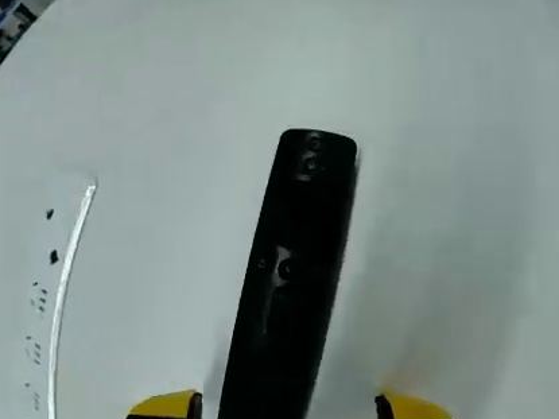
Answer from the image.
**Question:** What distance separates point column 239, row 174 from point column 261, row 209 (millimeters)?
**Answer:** Looks like 29mm.

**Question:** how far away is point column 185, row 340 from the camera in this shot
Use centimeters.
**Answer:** 13cm or so.

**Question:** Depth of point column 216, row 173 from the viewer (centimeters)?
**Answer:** Roughly 16cm from the viewpoint.

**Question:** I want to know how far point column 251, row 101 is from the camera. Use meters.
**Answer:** Maybe 0.17m.

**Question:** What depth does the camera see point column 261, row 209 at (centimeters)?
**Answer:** The depth is 14cm.

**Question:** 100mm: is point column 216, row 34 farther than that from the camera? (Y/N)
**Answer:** Y.

